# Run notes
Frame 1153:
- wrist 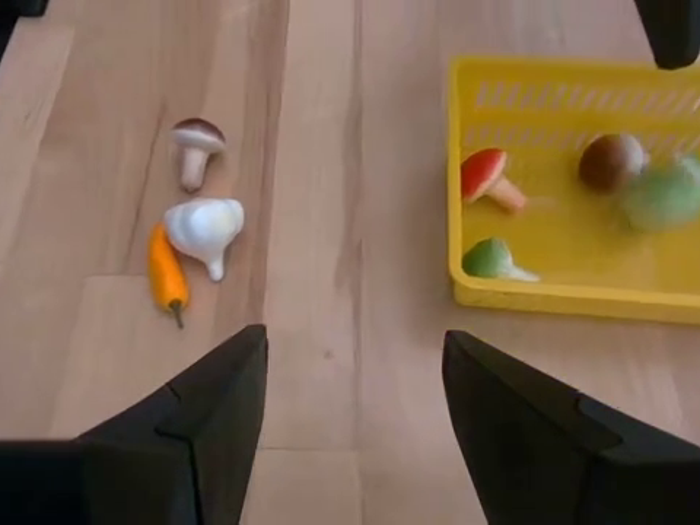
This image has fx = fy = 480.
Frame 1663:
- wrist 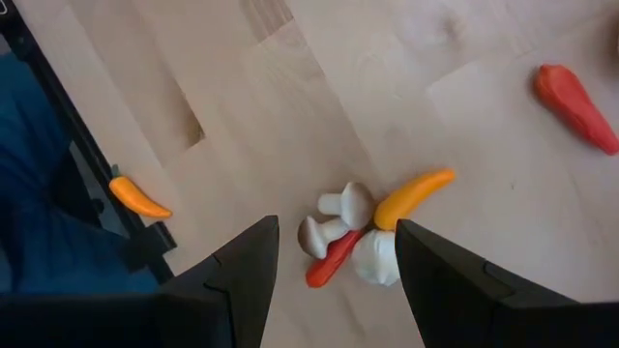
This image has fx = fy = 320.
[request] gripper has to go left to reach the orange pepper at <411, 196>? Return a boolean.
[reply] False
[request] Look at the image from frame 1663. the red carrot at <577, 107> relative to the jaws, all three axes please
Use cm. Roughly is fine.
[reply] right 12 / up 3 / forward 6
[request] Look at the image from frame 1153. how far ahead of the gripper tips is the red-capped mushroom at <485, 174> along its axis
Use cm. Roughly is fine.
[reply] 13
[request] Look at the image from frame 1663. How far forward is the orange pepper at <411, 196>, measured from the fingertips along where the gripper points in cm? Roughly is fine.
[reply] 7
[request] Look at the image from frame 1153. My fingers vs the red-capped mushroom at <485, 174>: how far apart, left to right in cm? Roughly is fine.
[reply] right 7
